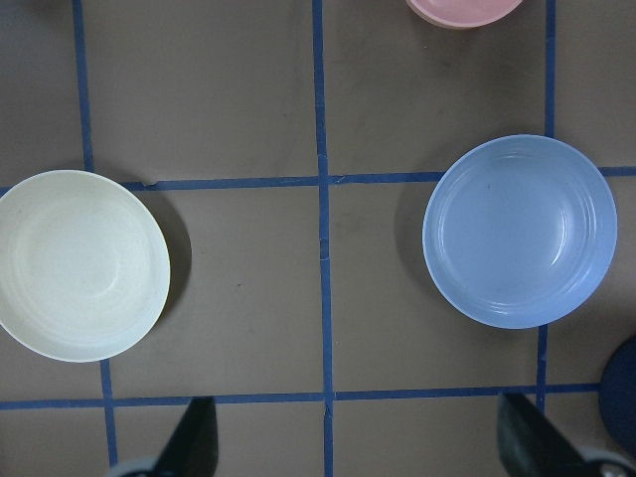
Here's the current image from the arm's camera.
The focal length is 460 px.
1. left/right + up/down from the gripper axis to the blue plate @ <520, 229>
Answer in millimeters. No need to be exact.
right 201 mm and up 31 mm
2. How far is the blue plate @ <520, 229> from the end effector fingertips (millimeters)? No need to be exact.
395 mm
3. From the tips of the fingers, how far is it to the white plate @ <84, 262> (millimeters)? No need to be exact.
428 mm
